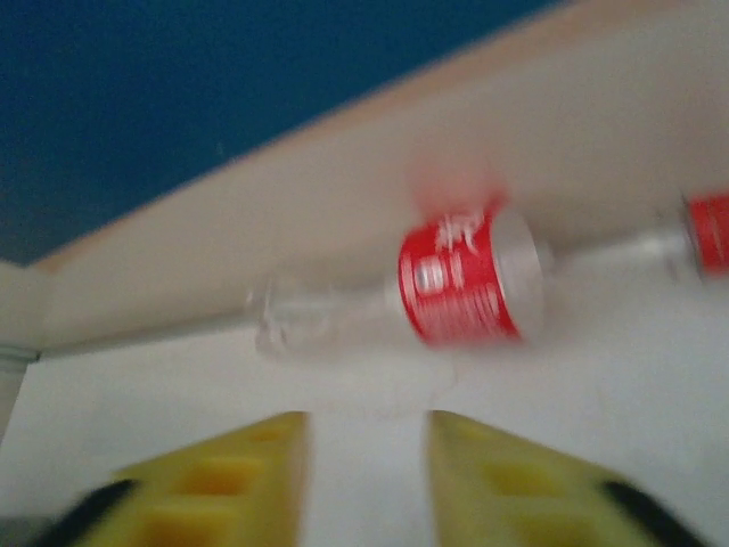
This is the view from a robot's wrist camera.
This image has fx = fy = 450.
the spot at (213, 336) vs the spot at (514, 382) closest = spot at (514, 382)
the spot at (139, 439) camera range (m) = 0.39
the spot at (592, 431) distance from viewpoint (m) = 0.19
the spot at (711, 135) distance to camera (m) = 0.15
